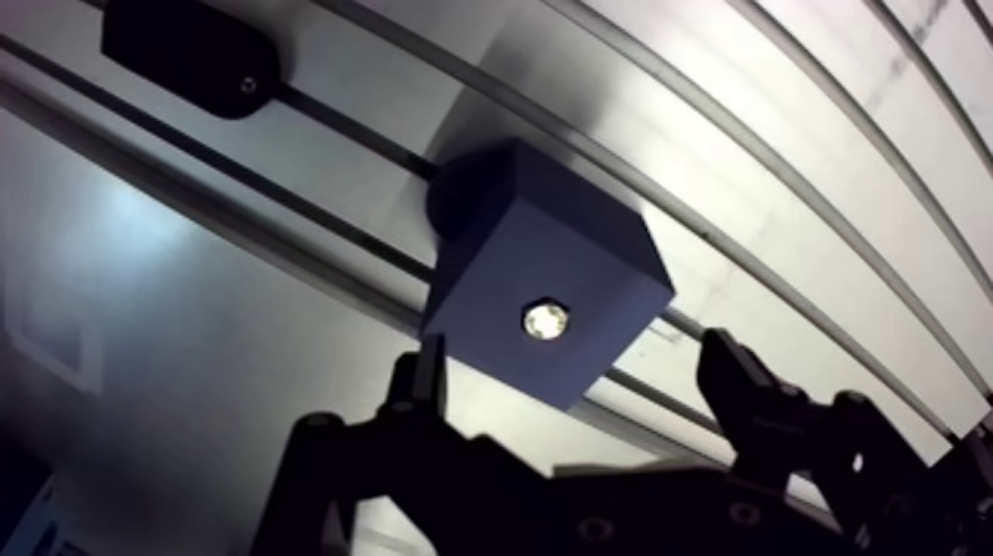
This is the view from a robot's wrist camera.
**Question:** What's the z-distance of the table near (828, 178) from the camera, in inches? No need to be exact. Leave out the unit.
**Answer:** 10

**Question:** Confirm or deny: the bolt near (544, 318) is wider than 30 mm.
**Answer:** Nope.

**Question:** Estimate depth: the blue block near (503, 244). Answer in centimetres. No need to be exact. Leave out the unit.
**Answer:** 20

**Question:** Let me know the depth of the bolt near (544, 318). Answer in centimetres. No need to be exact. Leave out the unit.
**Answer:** 22

